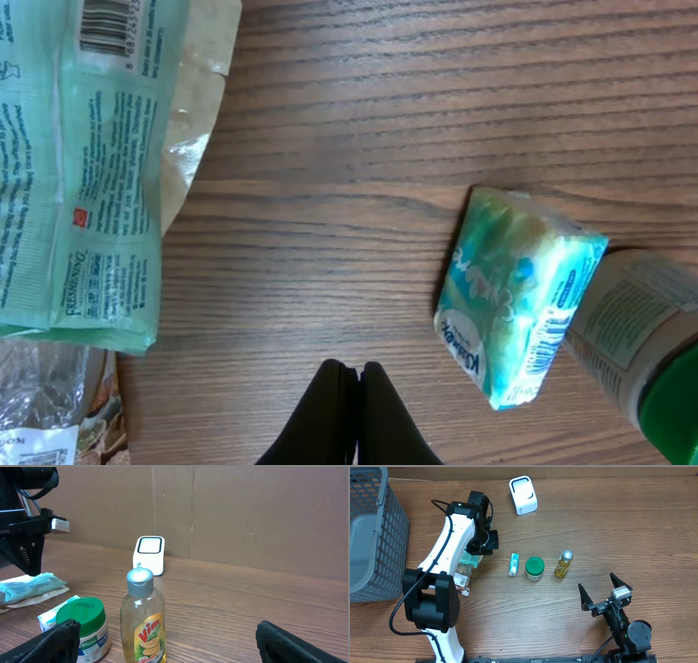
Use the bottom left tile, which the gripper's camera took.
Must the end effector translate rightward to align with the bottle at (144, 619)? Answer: no
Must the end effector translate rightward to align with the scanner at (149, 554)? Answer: no
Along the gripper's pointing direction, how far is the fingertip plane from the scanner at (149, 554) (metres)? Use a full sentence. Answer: To be level with the scanner at (149, 554), the gripper must still advance 0.412 metres.
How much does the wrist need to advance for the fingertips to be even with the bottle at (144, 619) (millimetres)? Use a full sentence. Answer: Only counting the approach direction, the bottle at (144, 619) is forward of the fingertip plane by 91 millimetres.
